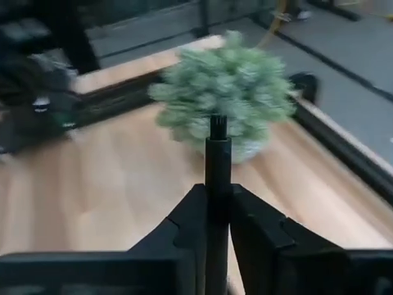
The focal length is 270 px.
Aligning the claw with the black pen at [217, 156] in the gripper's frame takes 0.002 m left and 0.018 m up.
